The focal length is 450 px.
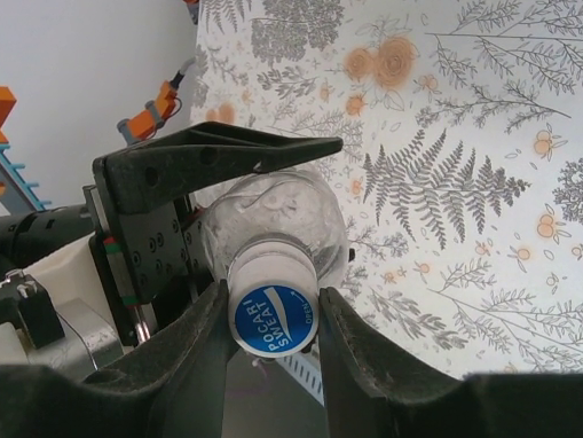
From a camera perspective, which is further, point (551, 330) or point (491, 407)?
point (551, 330)

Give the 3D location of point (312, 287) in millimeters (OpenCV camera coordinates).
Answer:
(6, 21, 137)

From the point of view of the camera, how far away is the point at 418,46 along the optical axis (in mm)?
393

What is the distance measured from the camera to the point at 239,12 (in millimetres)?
583

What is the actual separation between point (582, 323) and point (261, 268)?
0.931ft

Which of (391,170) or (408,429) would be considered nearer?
(408,429)

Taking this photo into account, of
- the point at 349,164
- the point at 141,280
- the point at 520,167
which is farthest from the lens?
the point at 349,164

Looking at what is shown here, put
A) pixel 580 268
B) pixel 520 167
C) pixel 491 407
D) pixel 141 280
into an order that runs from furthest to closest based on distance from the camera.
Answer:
pixel 520 167 → pixel 580 268 → pixel 141 280 → pixel 491 407

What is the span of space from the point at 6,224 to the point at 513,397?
239 millimetres

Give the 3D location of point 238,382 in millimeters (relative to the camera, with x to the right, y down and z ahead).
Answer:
(-81, 251, 681)

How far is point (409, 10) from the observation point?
0.397 m

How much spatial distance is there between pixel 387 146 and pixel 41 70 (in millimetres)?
490

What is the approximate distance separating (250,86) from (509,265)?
0.380 m

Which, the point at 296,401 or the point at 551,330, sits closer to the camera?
the point at 551,330

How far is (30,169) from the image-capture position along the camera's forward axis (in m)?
0.646

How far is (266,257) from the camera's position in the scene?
14.2 cm

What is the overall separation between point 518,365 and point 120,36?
0.658 meters

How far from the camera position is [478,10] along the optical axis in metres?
0.352

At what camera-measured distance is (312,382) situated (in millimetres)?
549

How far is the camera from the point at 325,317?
0.113 meters

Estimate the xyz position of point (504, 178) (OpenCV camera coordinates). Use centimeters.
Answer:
(16.3, -3.1, 34.8)

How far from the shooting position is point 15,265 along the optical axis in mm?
207

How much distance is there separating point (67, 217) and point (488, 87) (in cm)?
31.0
